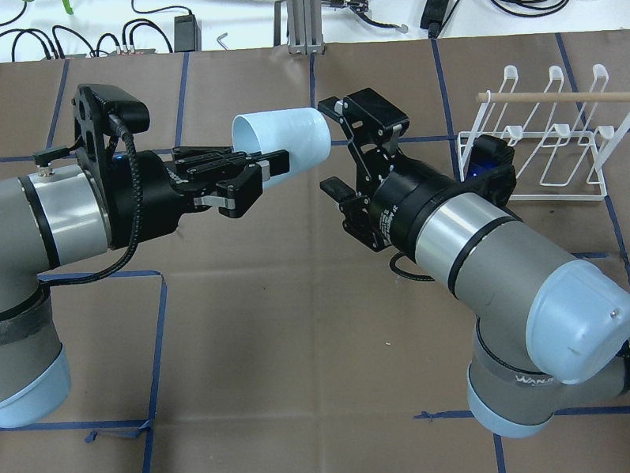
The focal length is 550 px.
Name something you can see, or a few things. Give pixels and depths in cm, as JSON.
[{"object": "grey claw tool", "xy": [359, 4], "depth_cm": 122.0}, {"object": "aluminium frame post", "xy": [305, 36], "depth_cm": 103.2}, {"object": "black power adapter", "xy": [187, 32], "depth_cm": 121.0}]
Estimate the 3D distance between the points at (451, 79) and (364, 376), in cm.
58.8
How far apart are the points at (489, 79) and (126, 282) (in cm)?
74.4
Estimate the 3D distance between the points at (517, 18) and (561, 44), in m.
0.18
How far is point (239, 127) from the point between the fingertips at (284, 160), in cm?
7.0
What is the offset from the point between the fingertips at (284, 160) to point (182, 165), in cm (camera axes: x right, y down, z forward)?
-8.8, 1.5, -5.0
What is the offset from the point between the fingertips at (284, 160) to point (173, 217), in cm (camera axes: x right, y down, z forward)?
-8.9, 6.4, -8.1
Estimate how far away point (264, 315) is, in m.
0.86
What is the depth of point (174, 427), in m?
0.79
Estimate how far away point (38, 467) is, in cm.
77.7
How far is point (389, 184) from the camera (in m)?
0.46
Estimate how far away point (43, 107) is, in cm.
104.5
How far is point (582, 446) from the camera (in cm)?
75.3
